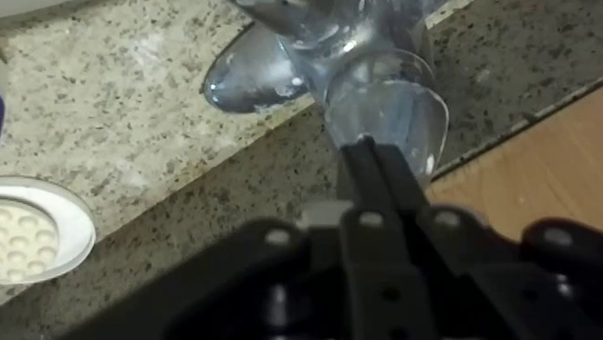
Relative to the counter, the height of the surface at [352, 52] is 6.0 centimetres.
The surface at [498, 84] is 5.0 centimetres above the counter.
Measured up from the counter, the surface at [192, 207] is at 1.7 centimetres.
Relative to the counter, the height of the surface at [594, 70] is 6.9 centimetres.
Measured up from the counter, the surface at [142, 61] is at 0.0 centimetres.
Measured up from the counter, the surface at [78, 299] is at 2.8 centimetres.
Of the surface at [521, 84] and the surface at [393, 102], the surface at [393, 102] is higher.
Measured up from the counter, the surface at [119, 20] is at 0.0 centimetres.
